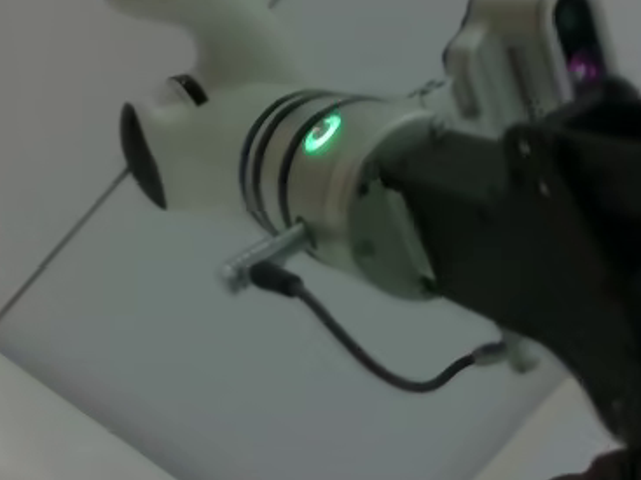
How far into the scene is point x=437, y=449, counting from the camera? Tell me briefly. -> It's roughly 84.1 centimetres from the lens.
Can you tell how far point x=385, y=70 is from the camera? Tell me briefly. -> About 75.8 centimetres.
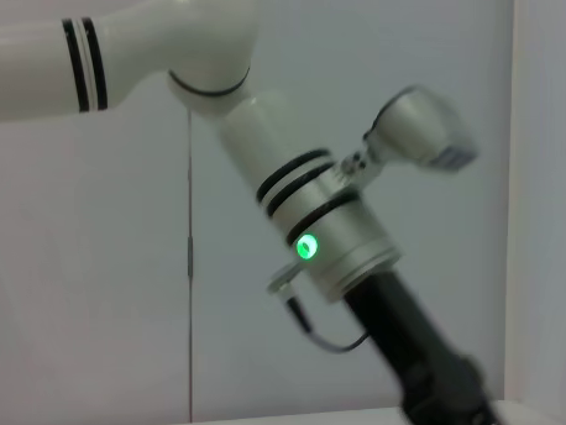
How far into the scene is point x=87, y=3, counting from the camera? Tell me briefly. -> It's roughly 76.0 centimetres from the lens.
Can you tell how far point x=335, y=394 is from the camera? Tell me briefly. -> About 84.2 centimetres.
